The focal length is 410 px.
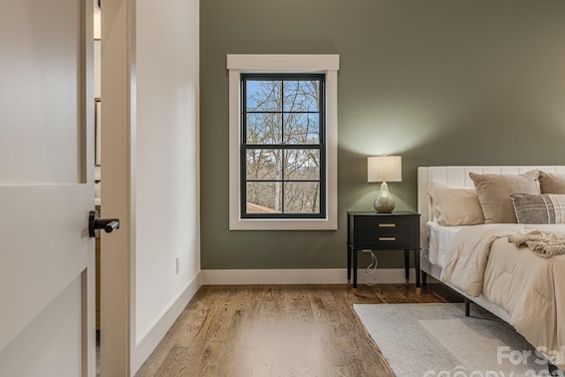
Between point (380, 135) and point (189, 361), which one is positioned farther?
point (380, 135)

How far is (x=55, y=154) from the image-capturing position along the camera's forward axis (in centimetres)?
77

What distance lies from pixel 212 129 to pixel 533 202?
2.87 metres

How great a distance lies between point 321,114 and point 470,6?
182 centimetres

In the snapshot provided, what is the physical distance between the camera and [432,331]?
2.72 m

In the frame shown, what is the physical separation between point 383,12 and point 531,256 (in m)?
2.83

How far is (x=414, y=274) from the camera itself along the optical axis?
13.4 ft

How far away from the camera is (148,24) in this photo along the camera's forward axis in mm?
2396

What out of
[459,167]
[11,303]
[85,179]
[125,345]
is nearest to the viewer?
[11,303]

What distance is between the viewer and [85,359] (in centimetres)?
93

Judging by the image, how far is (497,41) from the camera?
4.14 meters

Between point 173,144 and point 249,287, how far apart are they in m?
1.61

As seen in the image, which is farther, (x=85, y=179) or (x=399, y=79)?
(x=399, y=79)

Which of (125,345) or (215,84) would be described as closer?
(125,345)

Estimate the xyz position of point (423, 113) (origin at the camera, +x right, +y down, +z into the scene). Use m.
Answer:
(1.41, -0.75, 4.11)

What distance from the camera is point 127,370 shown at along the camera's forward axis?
2034 mm

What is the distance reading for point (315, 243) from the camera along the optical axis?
13.3ft

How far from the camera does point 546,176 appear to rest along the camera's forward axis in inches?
143

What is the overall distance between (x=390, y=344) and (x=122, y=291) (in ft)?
5.21

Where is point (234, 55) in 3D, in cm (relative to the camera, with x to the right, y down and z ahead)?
(-47, -130, 403)

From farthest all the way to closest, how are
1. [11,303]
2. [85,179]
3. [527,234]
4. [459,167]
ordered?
[459,167] → [527,234] → [85,179] → [11,303]

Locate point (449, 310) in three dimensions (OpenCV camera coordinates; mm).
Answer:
(1300, 949, 3186)

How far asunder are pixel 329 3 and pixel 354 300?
2.85 metres
